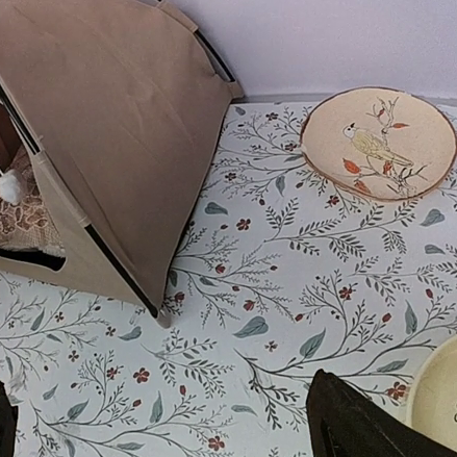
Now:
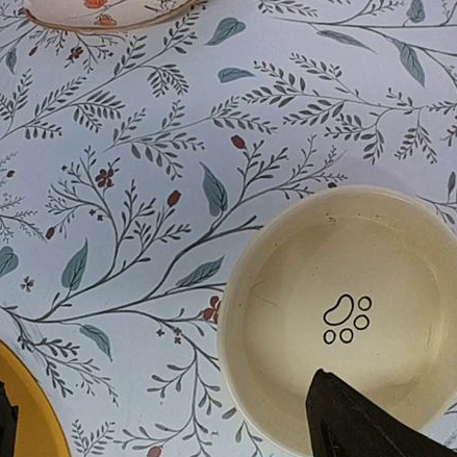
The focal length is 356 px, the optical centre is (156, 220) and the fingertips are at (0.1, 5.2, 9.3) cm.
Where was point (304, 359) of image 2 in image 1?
[441, 428]
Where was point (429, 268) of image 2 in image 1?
out of view
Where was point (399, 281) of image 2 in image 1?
out of view
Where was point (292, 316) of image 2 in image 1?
[439, 400]
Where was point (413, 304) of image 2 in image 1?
out of view
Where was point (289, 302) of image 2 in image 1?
[440, 392]
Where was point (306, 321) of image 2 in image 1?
[447, 405]
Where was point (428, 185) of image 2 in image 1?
out of view
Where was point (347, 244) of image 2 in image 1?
out of view
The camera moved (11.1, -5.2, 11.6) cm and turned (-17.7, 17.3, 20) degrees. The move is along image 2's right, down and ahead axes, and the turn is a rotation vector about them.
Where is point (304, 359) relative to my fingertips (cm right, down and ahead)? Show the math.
In image 1: (441, 428)
Lens distortion: too large to triangulate
Depth by eye ≈ 15.7 cm
Right of the camera ≈ 7.3 cm
Down from the camera ≈ 6.9 cm
From the fingertips = (right, down, depth) - fingertips = (7.3, 6.9, 15.7) - (0.1, 5.2, 9.3) = (7.2, 1.7, 6.4) cm
If I closed now, would that point be between the fingertips? no
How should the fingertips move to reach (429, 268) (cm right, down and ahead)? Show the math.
In image 1: out of view, so can't triangulate
Depth by eye ≈ 14.2 cm
Right of the camera ≈ 13.8 cm
Down from the camera ≈ 2.4 cm
From the fingertips = (right, down, depth) - fingertips = (13.8, 2.4, 14.2) - (0.1, 5.2, 9.3) = (13.7, -2.8, 4.9) cm
If I closed now, would that point be between the fingertips? no
